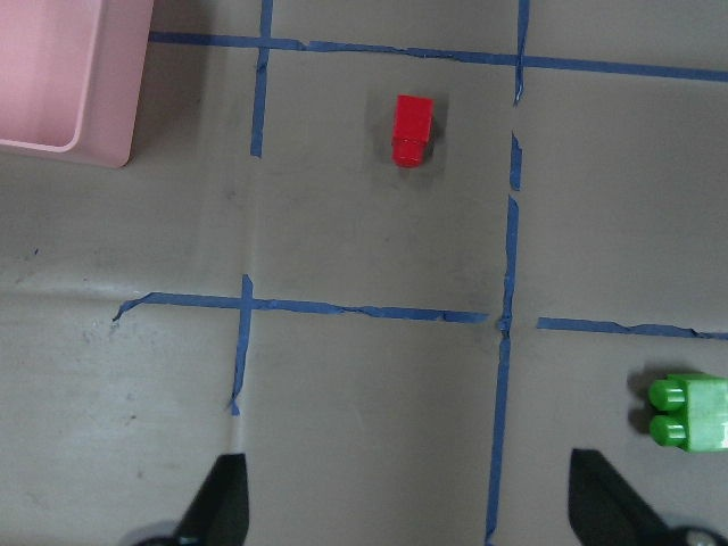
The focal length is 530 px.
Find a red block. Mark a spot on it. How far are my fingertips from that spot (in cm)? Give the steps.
Where the fingertips would meet: pixel (405, 463), depth: about 16.0 cm
Red block: pixel (413, 116), depth: about 45.2 cm
Forward = object depth - fingertip depth = 45.2 - 16.0 = 29.2 cm
Right of the fingertips: about 2.8 cm
Down from the fingertips: about -19.1 cm
Distance = sqrt(forward^2 + right^2 + down^2) = sqrt(29.2^2 + 2.8^2 + (-19.1)^2) = 35.0 cm
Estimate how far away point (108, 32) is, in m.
0.397
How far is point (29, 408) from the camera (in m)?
0.481
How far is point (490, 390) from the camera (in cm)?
48.4
